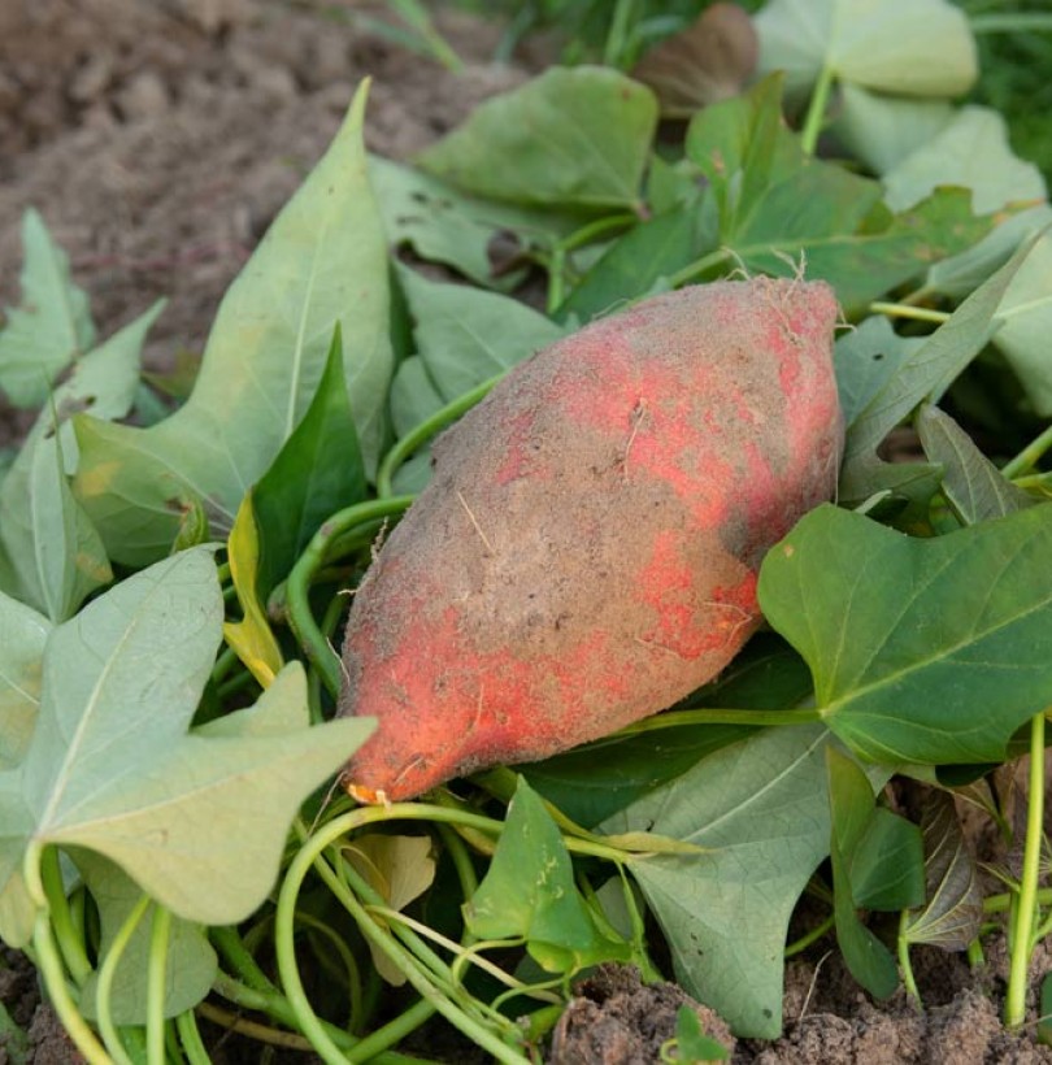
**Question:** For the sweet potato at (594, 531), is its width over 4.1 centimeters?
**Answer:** yes

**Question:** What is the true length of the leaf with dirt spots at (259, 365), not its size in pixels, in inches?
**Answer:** Probably 5.7 inches.

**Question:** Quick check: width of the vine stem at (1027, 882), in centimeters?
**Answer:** Maybe 0.4 centimeters.

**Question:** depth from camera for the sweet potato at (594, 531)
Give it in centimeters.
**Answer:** Roughly 50.8 centimeters.

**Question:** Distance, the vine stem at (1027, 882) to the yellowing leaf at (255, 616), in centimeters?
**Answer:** ~18.9 centimeters

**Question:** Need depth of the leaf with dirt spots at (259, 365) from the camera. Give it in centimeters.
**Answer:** Approximately 60.3 centimeters.

